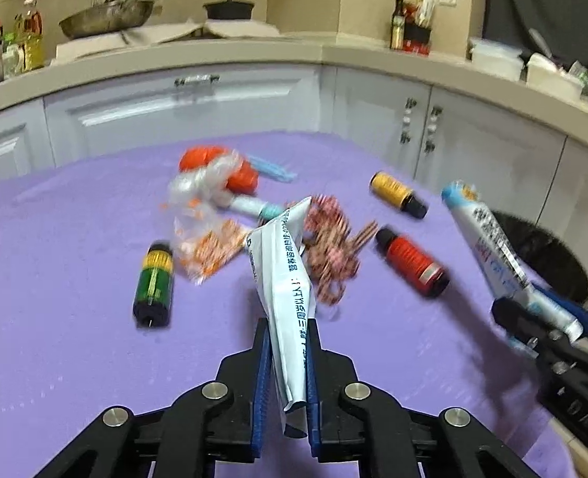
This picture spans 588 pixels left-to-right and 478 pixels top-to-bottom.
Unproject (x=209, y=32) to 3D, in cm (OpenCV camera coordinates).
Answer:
(-22.2, -55.7, 71.7)

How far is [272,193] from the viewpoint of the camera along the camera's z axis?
339mm

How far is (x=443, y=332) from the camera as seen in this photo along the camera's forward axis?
193 mm

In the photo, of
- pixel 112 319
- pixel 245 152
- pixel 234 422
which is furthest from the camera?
pixel 245 152

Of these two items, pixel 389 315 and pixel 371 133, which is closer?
pixel 389 315

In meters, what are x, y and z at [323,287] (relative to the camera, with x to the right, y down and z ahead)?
(0.019, 0.031, 0.205)

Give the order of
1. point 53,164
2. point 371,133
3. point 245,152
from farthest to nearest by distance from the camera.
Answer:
point 371,133, point 53,164, point 245,152

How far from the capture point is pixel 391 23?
0.97 meters

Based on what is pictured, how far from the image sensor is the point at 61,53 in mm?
590

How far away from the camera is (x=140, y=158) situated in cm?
43.0

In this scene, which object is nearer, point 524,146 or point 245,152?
point 245,152

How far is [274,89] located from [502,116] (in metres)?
0.62

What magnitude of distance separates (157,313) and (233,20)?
1.08 meters

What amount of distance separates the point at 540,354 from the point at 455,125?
2.193 feet

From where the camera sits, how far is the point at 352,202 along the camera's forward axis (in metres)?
0.33

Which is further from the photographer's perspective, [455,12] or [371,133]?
[455,12]

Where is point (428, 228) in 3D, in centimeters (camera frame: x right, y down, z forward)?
(13.4, -1.1, 30.3)

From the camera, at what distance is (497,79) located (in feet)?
1.61

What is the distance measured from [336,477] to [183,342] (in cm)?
11.5

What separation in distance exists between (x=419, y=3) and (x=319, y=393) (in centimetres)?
142.9

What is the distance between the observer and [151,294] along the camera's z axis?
0.586ft

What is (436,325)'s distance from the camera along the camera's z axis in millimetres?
198

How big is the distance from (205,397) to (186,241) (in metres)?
0.17
